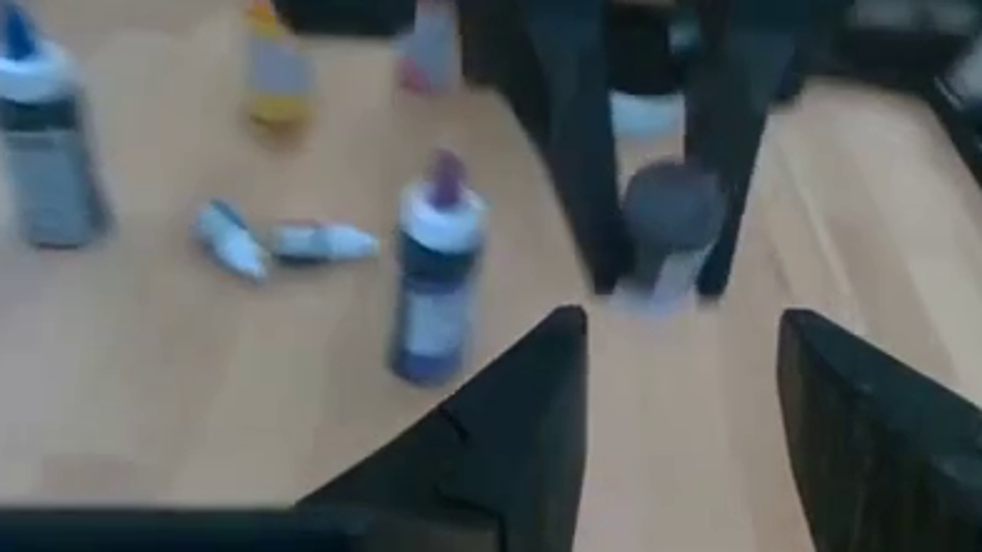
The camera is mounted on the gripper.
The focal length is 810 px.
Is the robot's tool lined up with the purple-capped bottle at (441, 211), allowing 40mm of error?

No.

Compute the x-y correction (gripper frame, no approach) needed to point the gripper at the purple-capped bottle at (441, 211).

Left: 79mm and down: 51mm.

